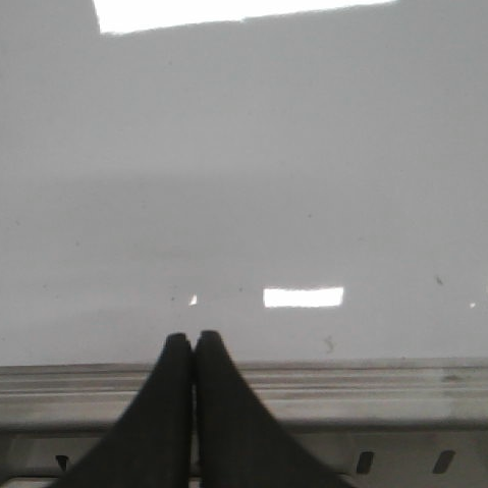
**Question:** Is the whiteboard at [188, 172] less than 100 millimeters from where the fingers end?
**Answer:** yes

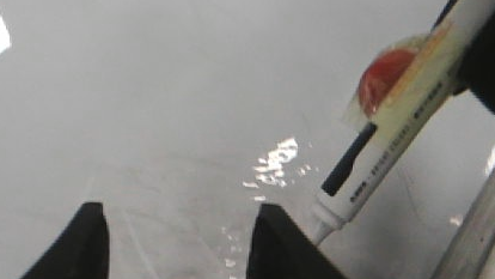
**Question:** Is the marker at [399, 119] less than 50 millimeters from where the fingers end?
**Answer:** no

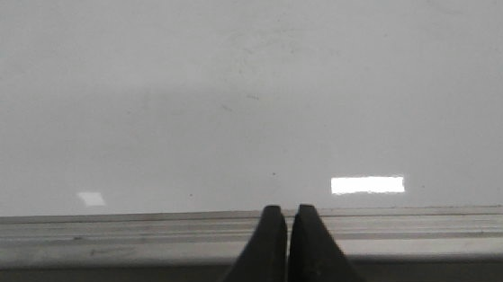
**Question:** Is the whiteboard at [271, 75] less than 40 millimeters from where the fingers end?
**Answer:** no

